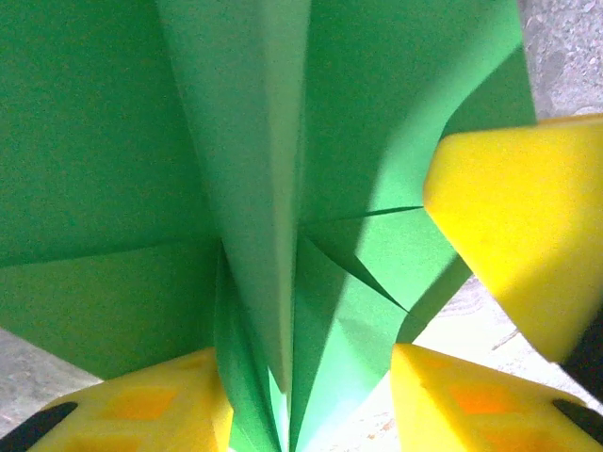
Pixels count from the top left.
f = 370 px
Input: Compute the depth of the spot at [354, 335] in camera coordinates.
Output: 0.094 meters
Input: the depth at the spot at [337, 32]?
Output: 0.070 meters
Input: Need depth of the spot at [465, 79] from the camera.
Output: 0.073 meters
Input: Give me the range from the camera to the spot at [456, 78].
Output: 0.073 meters
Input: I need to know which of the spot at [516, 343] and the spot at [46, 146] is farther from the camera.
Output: The spot at [516, 343]
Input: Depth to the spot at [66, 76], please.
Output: 0.066 meters
